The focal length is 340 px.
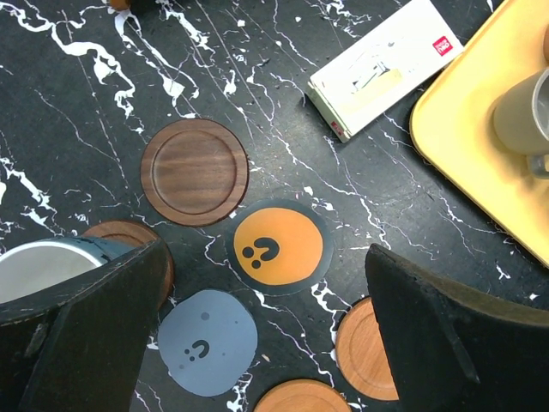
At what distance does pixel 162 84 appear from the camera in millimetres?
282

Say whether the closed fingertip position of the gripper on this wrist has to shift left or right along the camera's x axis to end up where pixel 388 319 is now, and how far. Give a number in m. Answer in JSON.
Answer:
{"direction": "right", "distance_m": 0.045}

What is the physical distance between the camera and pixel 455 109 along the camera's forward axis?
0.285 m

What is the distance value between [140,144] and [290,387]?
23.9 centimetres

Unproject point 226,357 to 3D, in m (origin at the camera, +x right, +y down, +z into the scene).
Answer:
(-0.036, 0.126, 0.282)

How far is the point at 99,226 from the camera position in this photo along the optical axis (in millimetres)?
275

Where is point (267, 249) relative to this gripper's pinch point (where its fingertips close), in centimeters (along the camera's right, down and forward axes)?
(0.1, 1.6, 13.5)

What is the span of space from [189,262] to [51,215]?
0.403ft

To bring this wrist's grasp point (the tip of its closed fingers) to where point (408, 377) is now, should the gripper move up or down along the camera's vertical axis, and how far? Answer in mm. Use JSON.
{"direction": "down", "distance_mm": 33}

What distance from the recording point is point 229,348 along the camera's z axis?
283mm

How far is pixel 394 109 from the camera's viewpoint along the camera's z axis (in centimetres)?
28.7

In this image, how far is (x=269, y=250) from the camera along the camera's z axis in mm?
285

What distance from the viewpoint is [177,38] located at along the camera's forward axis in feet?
0.927

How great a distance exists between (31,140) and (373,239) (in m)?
0.301

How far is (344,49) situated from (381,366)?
27.1 cm

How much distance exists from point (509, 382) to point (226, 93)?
10.60 inches

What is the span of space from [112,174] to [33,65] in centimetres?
11.4

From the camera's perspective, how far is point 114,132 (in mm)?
282

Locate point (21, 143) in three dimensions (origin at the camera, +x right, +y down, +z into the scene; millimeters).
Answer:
(-208, -54, 280)

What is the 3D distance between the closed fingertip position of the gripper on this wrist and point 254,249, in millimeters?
136

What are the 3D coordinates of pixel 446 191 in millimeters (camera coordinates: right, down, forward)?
(154, -14, 289)

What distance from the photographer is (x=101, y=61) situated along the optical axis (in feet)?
0.922
